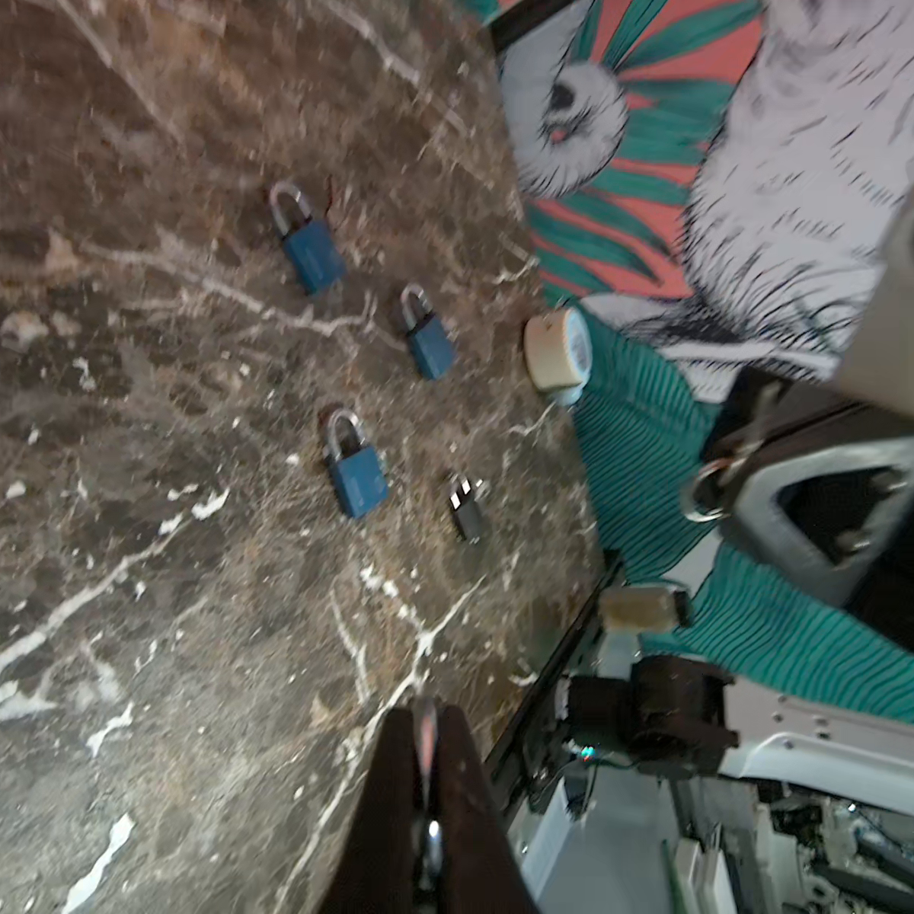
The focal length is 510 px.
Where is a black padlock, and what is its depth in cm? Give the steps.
Position in the image: (469, 519)
Opposite edges: (454, 477), (477, 540)
Size in pixels = sqrt((477 - 454)**2 + (540 - 477)**2) = 67 px
True size ~ 5.4 cm
Distance = focal length * true size / size in pixels = 510 * 5.4 / 67 = 41.1 cm
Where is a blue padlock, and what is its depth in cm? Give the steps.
Position in the image: (433, 353)
Opposite edges: (406, 286), (442, 374)
Size in pixels = sqrt((442 - 406)**2 + (374 - 286)**2) = 95 px
True size ~ 7.4 cm
Distance = focal length * true size / size in pixels = 510 * 7.4 / 95 = 39.7 cm
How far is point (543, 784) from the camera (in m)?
0.45
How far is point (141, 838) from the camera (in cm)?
20.6
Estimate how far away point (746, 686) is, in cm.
42.8
